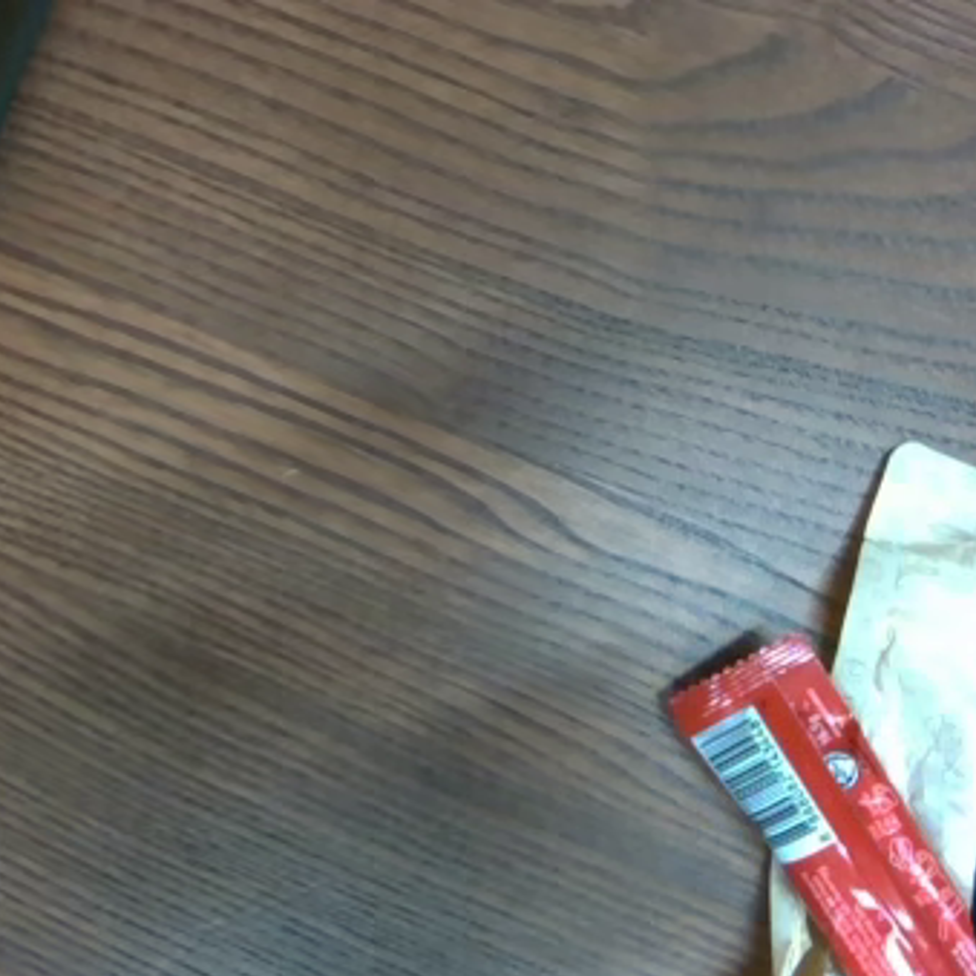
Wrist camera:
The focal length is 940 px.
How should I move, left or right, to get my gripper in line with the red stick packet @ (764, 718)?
Right
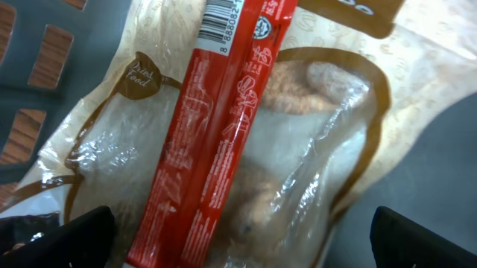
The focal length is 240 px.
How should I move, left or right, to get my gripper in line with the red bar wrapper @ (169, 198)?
Left
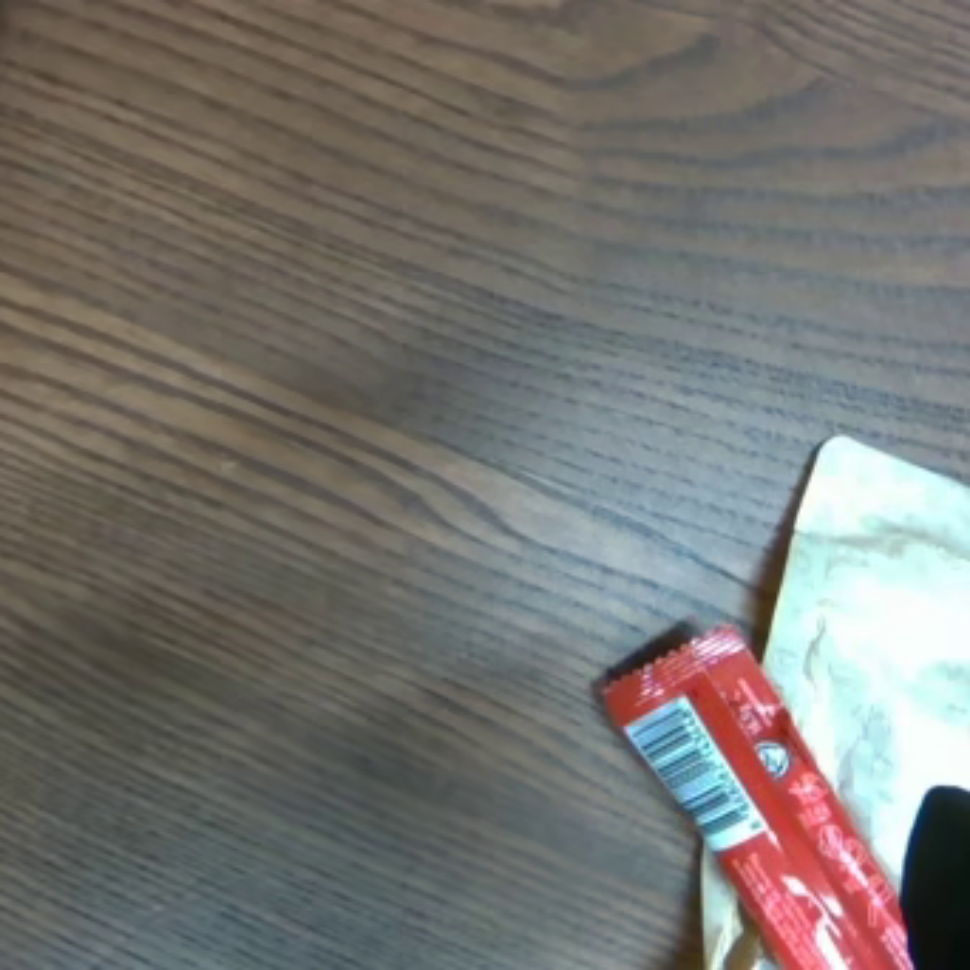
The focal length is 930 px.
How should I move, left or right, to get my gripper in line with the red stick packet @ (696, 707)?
Right
